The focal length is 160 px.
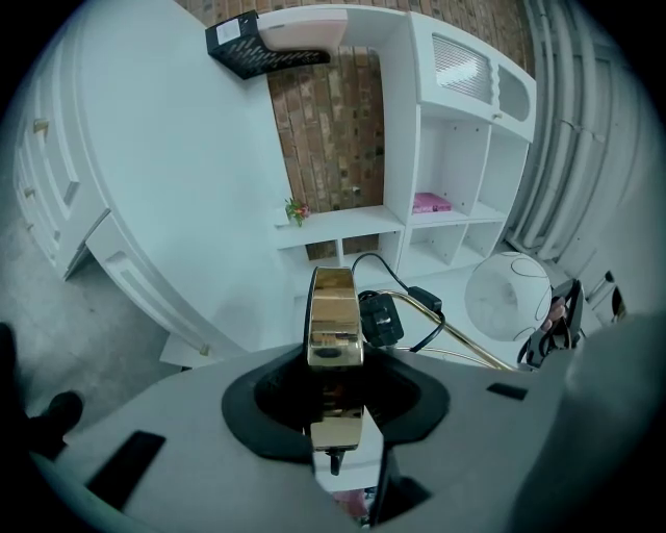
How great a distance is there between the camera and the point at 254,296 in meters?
0.372

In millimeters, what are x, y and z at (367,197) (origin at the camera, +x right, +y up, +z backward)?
(176, 364, -788)

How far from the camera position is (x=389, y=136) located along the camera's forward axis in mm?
503

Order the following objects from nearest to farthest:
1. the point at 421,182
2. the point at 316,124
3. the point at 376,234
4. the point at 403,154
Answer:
the point at 403,154
the point at 316,124
the point at 421,182
the point at 376,234

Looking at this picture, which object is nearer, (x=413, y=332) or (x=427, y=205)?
(x=427, y=205)

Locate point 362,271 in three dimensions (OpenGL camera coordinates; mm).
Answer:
(144, -29, -800)

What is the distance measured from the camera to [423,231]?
87.3cm

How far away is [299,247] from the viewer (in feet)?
2.696

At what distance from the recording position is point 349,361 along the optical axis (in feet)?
0.282

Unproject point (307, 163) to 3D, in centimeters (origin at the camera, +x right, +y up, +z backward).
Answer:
(-12.6, 47.0, -64.6)

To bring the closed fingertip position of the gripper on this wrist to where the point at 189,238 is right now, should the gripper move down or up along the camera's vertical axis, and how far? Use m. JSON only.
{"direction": "up", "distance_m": 0.094}

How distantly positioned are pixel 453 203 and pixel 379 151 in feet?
1.439

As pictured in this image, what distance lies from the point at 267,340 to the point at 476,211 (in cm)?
100.3

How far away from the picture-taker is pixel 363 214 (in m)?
0.660

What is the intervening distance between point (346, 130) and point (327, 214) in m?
0.394

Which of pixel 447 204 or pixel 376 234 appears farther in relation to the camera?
pixel 376 234

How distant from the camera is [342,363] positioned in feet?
0.281

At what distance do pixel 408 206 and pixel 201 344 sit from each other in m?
0.712

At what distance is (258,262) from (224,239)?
0.513 feet

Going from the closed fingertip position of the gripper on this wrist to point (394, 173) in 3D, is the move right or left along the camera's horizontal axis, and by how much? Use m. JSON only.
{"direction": "right", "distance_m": 0.232}

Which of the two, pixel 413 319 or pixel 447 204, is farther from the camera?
pixel 413 319

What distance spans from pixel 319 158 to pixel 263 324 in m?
0.706

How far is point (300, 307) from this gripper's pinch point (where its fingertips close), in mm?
645

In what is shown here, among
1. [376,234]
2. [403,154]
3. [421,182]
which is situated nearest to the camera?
[403,154]

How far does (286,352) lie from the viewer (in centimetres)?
8.8

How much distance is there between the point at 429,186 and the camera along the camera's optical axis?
69.4 centimetres

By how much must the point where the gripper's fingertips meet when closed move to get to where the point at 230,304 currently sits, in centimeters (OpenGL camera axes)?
(-21.2, -2.3, -16.0)
